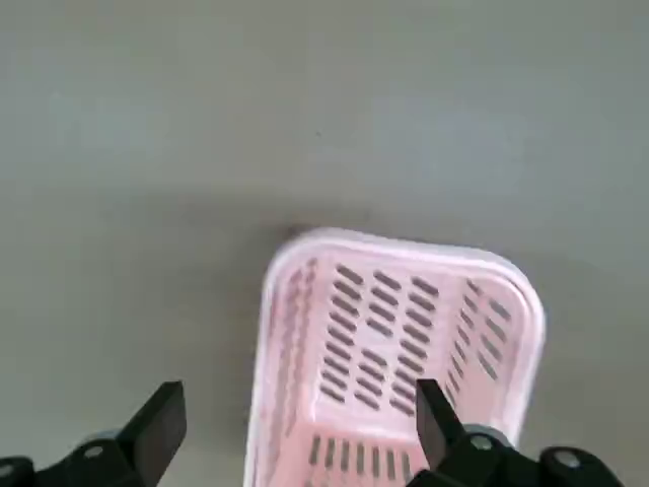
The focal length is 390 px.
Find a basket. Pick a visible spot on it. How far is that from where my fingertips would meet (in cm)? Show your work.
Where the fingertips would meet: pixel (304, 382), depth ≈ 15.6 cm
Basket: pixel (395, 336), depth ≈ 43.9 cm
Forward = object depth - fingertip depth = 43.9 - 15.6 = 28.3 cm
Right of the fingertips ≈ 8.7 cm
Down from the fingertips ≈ 4.7 cm
Straight-line distance = sqrt(forward^2 + right^2 + down^2) = sqrt(28.3^2 + 8.7^2 + 4.7^2) = 30.0 cm
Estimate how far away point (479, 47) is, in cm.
38.3
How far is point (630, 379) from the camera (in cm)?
42.0
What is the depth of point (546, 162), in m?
0.393
